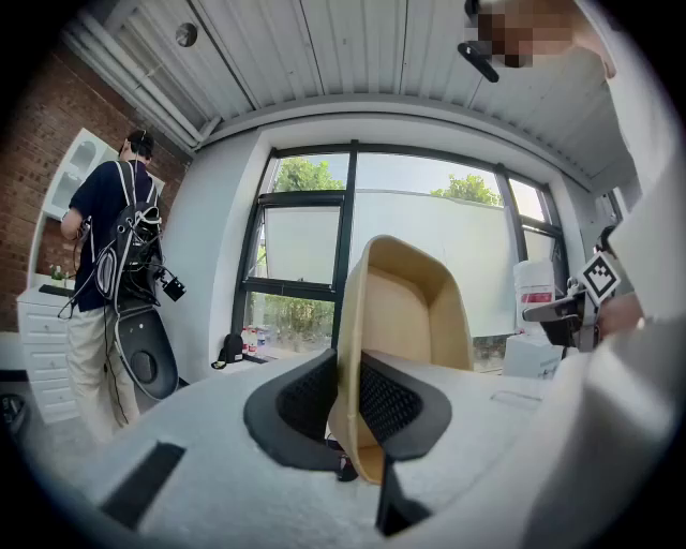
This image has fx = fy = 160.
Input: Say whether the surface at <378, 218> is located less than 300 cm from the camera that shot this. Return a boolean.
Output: true
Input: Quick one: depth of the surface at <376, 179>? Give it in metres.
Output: 1.439 m
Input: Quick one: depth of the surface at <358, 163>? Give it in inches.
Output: 58.8 in
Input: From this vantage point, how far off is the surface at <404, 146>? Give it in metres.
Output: 1.420 m
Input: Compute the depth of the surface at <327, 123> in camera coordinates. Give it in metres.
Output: 1.229 m
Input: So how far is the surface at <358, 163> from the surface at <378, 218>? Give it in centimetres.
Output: 68.0 cm
